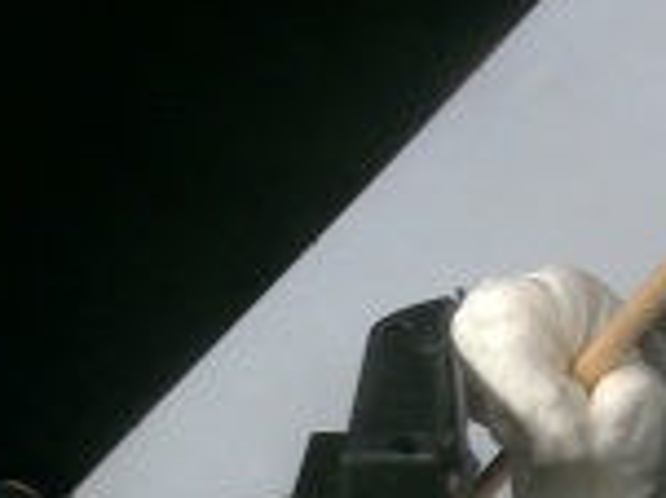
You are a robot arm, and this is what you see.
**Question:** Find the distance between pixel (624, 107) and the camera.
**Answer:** It's 39.3 cm away.

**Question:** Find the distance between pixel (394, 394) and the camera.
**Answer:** It's 8.5 cm away.

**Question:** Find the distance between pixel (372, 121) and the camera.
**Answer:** It's 89.2 cm away.

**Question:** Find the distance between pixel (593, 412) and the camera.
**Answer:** It's 8.8 cm away.

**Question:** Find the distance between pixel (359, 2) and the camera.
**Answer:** It's 86.0 cm away.

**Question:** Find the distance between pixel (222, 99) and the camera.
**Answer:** It's 87.6 cm away.

